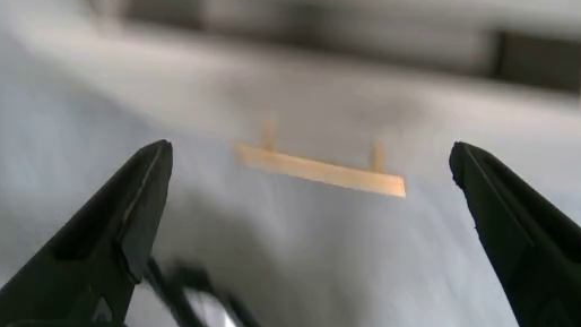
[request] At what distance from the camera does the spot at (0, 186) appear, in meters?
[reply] I'd say 0.796 m.
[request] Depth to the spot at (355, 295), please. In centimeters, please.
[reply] Maybe 68.7 cm.
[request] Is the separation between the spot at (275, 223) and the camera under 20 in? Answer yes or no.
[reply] no
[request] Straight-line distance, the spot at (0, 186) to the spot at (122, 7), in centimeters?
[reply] Around 75.1 cm, point to point.
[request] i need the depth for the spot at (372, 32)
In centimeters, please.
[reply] About 41.0 cm from the camera.
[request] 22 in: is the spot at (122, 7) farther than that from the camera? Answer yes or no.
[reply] no
